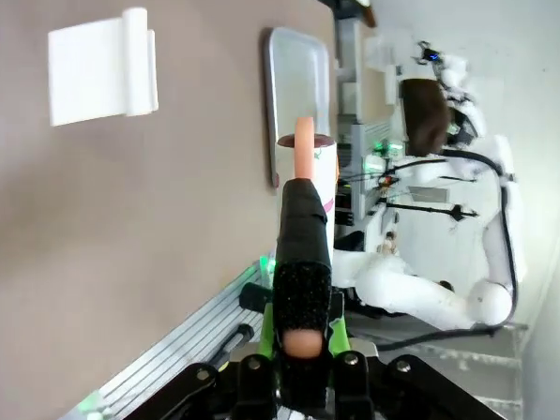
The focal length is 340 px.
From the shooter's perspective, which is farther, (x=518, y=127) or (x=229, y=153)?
(x=518, y=127)

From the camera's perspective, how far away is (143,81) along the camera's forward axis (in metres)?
0.296

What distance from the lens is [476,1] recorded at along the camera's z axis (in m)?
2.534

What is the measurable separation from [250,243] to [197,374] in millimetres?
586

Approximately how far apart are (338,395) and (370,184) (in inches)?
83.48

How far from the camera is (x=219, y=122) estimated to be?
1.783 ft

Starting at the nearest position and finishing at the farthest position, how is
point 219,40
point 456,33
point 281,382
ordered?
point 281,382 < point 219,40 < point 456,33

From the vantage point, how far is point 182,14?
428 millimetres

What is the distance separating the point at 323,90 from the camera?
0.874m

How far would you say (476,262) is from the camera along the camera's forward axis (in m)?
3.368

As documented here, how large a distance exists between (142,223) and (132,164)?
0.263ft

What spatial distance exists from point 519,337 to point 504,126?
2.594 metres

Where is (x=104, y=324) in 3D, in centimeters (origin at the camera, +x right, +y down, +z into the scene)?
(-22.7, 14.9, 38.4)

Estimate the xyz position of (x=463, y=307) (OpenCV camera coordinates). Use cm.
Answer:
(45.9, 24.1, 74.3)

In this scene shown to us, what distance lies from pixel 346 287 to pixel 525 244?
3285mm

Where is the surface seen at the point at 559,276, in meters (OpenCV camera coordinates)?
(2.944, 0.687, 2.675)

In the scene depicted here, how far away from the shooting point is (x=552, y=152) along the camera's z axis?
2.629 metres

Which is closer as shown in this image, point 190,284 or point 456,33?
point 190,284

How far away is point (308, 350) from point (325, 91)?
862 millimetres

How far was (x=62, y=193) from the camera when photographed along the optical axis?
0.319m

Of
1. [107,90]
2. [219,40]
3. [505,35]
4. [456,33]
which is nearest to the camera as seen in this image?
[107,90]

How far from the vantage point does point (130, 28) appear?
0.892ft

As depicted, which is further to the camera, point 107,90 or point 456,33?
point 456,33
